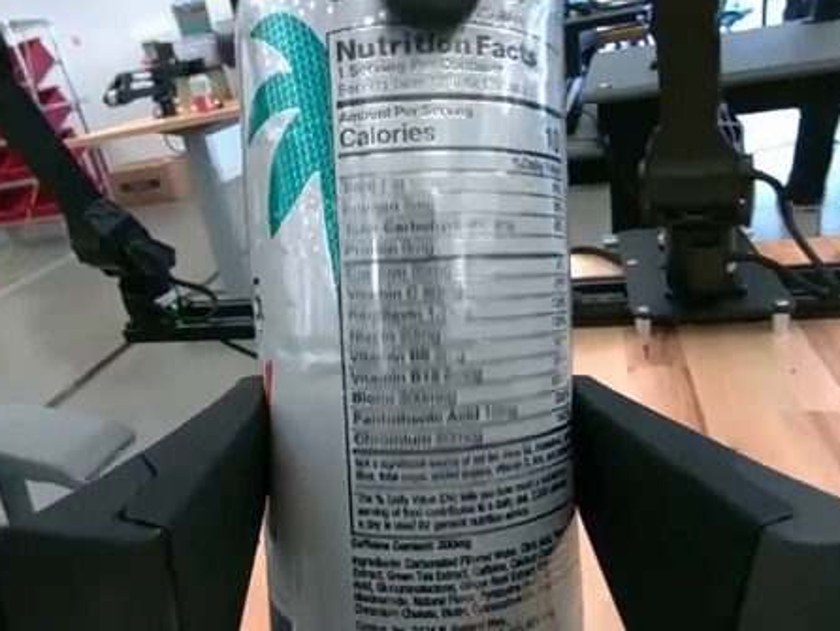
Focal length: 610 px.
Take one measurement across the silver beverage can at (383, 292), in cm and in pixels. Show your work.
Real size ≈ 4.6 cm
Edge pixels: (257, 296), (567, 287)
Apparent size = √((567 − 257)² + (296 − 287)²) = 310 px
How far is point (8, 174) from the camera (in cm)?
403.2
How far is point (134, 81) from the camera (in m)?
2.10
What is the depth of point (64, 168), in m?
0.66
